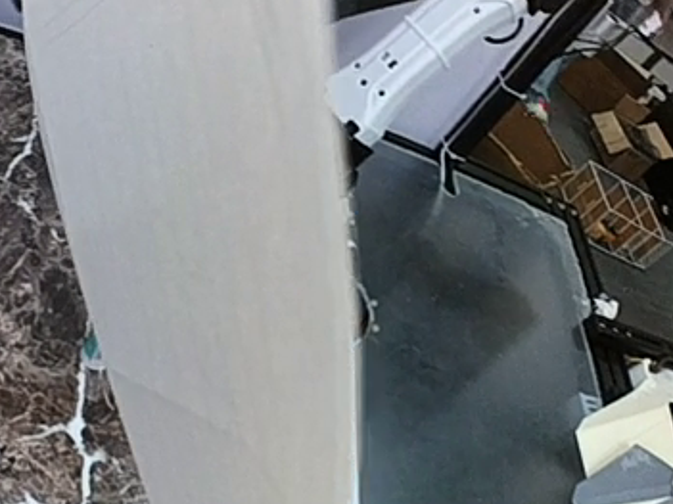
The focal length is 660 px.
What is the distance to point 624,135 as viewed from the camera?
3264 millimetres

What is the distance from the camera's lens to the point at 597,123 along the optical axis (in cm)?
336.2

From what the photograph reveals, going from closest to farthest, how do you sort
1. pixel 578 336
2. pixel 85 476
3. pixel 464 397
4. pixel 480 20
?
pixel 85 476 → pixel 480 20 → pixel 464 397 → pixel 578 336

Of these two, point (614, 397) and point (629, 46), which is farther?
point (614, 397)

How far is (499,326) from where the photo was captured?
0.759 metres

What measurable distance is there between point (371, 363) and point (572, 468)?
0.278 meters

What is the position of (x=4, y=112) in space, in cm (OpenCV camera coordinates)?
(-32.0, -13.8, 57.4)

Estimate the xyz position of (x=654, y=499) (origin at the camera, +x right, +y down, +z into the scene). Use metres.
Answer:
(0.395, 0.298, 0.706)

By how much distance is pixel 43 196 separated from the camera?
0.543 m

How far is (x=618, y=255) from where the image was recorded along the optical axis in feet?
9.168

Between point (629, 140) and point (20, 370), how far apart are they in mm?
3430

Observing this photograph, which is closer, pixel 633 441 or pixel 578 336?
pixel 633 441

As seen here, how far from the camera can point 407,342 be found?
0.666 m

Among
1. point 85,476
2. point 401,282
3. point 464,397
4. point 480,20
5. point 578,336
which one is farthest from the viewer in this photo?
point 578,336

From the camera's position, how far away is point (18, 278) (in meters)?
0.485

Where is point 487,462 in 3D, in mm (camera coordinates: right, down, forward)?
(154, 209, 625)

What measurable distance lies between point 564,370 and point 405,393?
267 mm

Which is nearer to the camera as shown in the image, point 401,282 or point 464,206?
point 401,282

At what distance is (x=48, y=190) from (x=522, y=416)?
0.538 m

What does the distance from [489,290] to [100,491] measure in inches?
20.52

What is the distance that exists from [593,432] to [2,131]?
0.704 meters

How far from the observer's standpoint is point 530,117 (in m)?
1.986

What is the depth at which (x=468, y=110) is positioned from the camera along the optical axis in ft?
2.780
